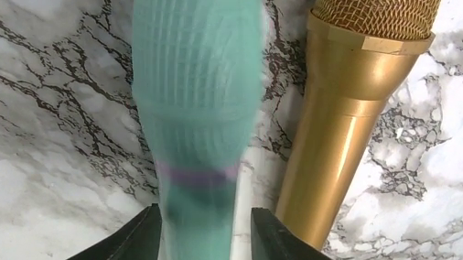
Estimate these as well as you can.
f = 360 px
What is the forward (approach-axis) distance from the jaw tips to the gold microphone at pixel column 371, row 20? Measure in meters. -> 0.038 metres
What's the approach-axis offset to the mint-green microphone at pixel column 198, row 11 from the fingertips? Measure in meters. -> 0.016 metres
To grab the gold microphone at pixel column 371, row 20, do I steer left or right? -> right
